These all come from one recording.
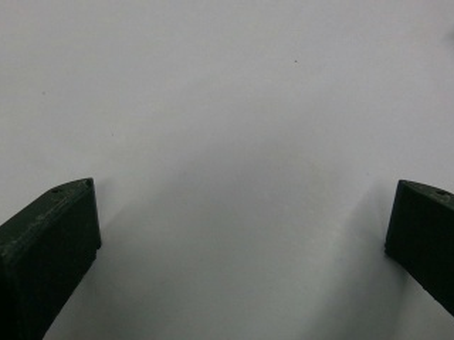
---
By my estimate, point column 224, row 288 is 92 mm from the camera.
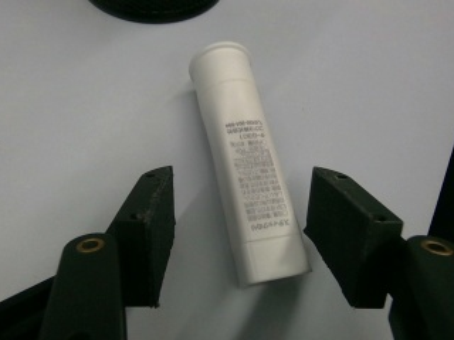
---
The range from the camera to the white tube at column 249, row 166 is 100 mm.
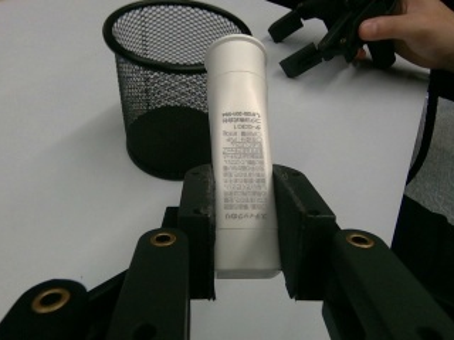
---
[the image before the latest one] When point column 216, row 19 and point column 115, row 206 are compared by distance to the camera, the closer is point column 115, row 206.
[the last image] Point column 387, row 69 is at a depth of 392 mm.
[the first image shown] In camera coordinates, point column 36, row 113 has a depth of 118 mm.
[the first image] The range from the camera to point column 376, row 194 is 107 mm.
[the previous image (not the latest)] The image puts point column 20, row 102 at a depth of 128 mm.
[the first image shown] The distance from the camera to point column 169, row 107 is 121 mm.
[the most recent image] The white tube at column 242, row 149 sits 107 mm from the camera.
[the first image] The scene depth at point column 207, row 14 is 147 mm.
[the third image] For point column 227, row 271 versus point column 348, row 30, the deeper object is point column 348, row 30.
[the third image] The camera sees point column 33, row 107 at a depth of 266 mm.
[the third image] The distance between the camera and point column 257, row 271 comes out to 90 mm.
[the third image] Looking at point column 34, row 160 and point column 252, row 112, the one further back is point column 34, row 160.
